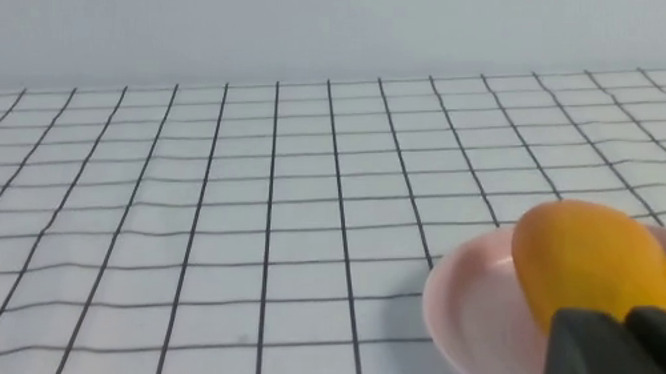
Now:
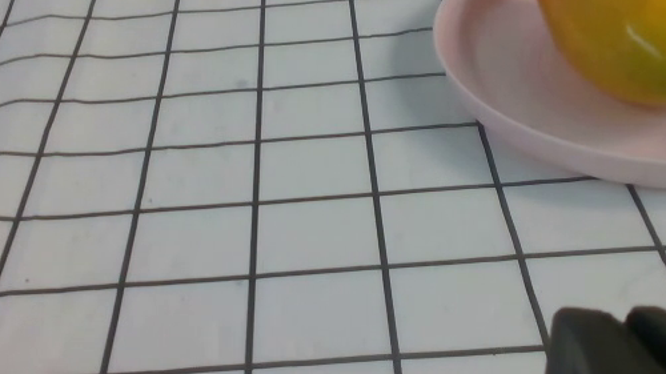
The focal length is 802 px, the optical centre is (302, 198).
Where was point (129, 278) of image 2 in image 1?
out of view
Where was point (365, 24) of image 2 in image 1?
[360, 286]
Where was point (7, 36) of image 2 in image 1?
[25, 281]
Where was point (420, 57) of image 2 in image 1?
[409, 322]
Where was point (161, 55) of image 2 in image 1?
[169, 306]
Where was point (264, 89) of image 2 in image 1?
[264, 346]
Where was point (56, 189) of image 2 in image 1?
out of view
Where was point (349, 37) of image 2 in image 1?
[345, 298]
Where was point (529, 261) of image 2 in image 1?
out of view
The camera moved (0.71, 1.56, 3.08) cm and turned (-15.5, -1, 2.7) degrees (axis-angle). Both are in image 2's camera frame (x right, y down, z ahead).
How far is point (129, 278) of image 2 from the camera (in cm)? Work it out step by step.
Same point in image 1: out of view, so can't triangulate
Estimated depth ≈ 29.7 cm
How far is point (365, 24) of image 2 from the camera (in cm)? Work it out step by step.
Same point in image 1: (360, 286)
Lens distortion: small
With the camera's turn undone = (360, 286) rotated by (15.5, 1, -2.7) degrees = (374, 64)
Shift in y = 64 − 24 = 40 px
Pixels from centre = 64 − 198 = -134 px
Depth = (focal length × move down − pixels from centre × move ahead) / shift = (802 × 1.56 − (-134) × 3.08) / 40 = (1251.12 − (-412.72)) / 40 = 1663.84 / 40 = 41.6 cm
